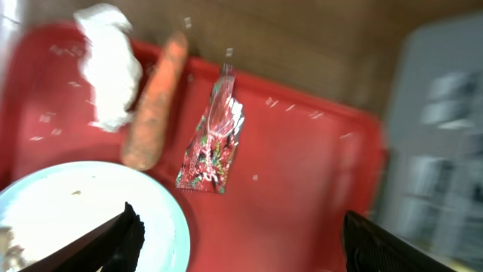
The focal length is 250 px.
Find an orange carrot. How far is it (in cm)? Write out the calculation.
Pixel: (145, 140)
Opposite edges: (136, 168), (181, 33)
Apparent size = sqrt((181 - 136)^2 + (168 - 33)^2) = 142 px
Real size: about 12.9 cm
Depth = focal length * real size / apparent size = 250 * 12.9 / 142 = 22.7 cm
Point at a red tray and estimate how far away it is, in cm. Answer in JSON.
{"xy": [266, 227], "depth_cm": 30.1}
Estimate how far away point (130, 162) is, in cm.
22.0
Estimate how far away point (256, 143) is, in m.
0.283
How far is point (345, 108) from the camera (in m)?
0.300
